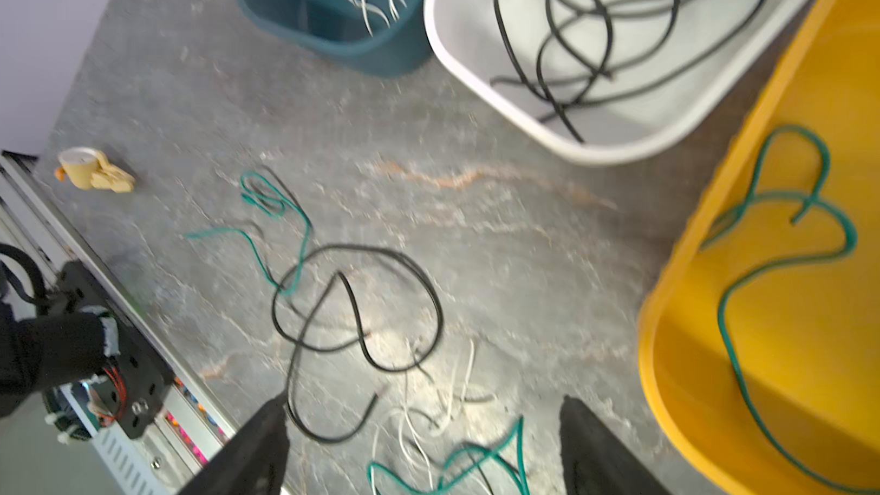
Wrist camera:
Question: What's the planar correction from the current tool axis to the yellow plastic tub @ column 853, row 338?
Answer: 22.1 cm to the right, then 5.0 cm down

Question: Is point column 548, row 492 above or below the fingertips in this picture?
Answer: below

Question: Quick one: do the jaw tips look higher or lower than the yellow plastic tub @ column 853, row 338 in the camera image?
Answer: lower

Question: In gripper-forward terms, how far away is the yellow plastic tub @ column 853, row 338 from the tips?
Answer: 7.4 cm

